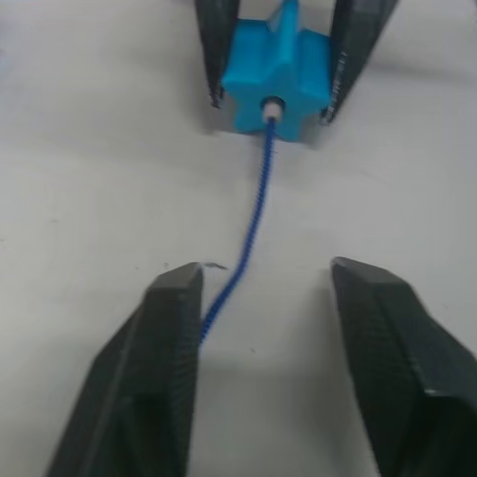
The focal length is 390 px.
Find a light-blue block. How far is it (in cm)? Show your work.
Location: (278, 60)
Endpoints: (224, 72), (329, 69)
Span in the image = sqrt((329 - 224)^2 + (72 - 69)^2) = 105 px
Physical span ≈ 3.2 cm
Distance = focal length * physical span / span in the image = 390 * 3.2 / 105 = 11.9 cm
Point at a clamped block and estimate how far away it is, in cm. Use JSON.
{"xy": [258, 60], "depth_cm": 11.8}
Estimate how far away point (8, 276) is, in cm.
10.6
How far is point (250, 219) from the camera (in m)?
0.12
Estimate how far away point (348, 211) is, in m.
0.12
